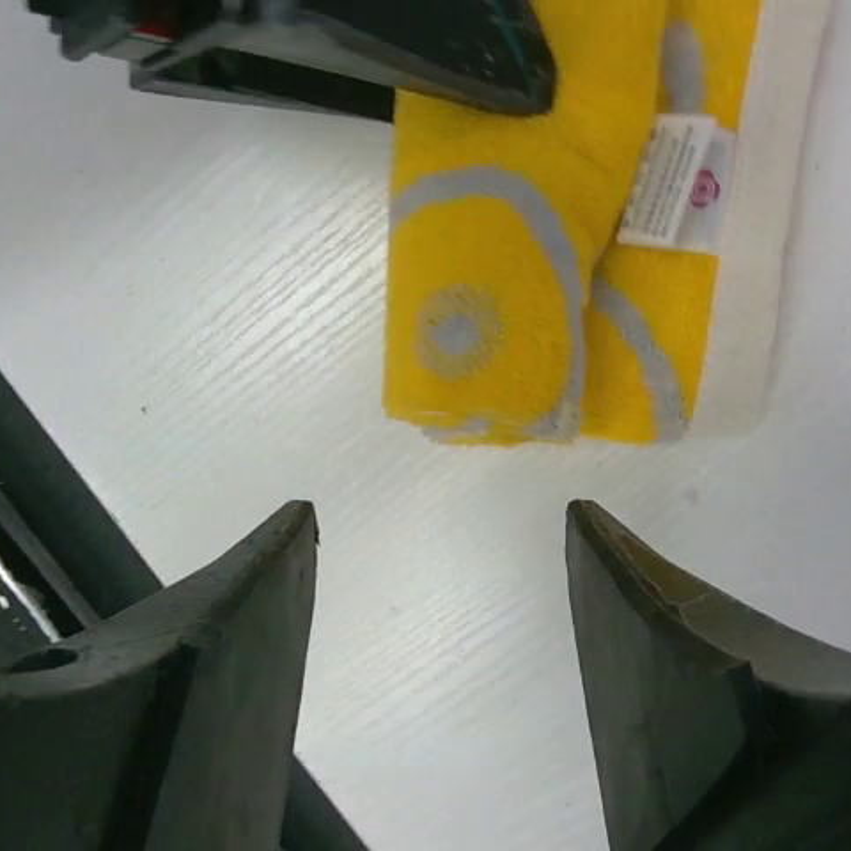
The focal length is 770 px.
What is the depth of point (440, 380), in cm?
17.4
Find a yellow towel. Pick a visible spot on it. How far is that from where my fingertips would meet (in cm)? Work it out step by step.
Where the fingertips would meet: at (440, 514), depth ≈ 15.0 cm
Yellow towel: at (506, 185), depth ≈ 17.0 cm
Ahead = object depth - fingertip depth = 17.0 - 15.0 = 2.0 cm
Right of the fingertips ≈ 1.4 cm
Down from the fingertips ≈ -7.1 cm
Straight-line distance = √(ahead² + right² + down²) = √(2.0² + 1.4² + (-7.1)²) = 7.5 cm
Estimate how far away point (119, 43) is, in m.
0.15
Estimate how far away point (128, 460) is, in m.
0.24
